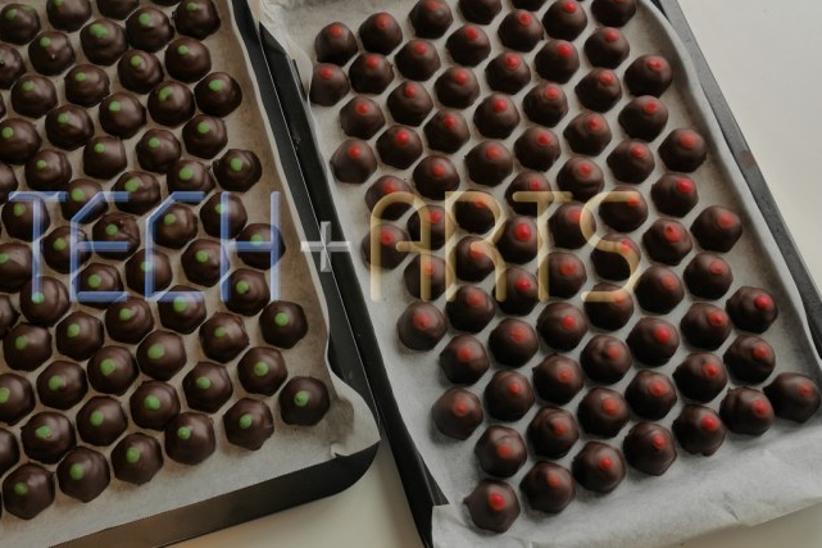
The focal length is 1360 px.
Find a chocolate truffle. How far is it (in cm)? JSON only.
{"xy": [28, 490], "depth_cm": 73.7}
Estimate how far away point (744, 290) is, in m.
0.790
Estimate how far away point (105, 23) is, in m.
0.826
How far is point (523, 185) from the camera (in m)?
0.805
